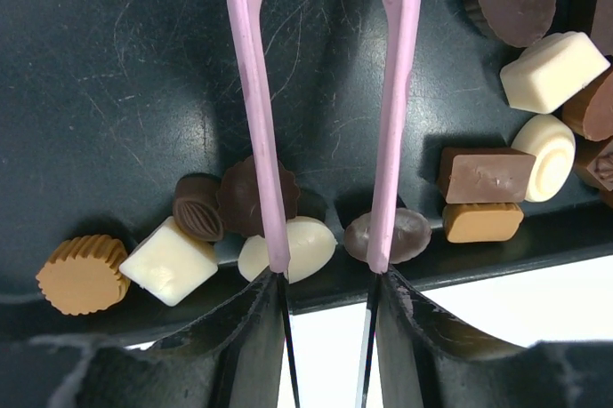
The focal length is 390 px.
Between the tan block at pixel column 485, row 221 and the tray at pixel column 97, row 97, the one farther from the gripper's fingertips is the tray.
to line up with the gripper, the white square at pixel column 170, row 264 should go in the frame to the right.
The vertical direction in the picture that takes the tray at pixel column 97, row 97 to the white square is down.
